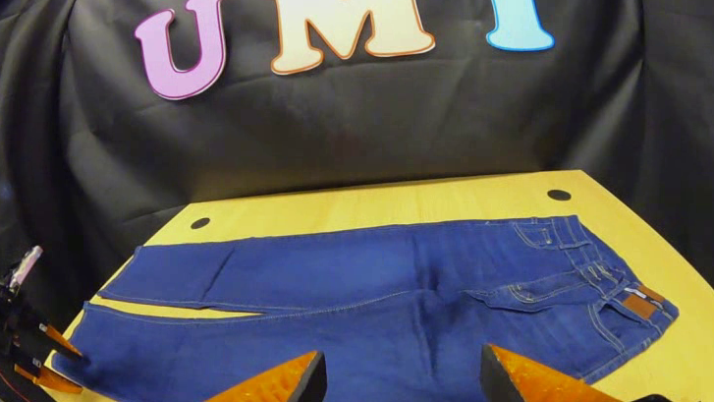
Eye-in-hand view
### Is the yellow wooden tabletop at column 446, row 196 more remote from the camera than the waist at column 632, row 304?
yes

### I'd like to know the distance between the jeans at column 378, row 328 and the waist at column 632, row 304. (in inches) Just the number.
13.3

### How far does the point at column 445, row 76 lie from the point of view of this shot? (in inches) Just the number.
22.4

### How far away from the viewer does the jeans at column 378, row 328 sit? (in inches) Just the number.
13.5

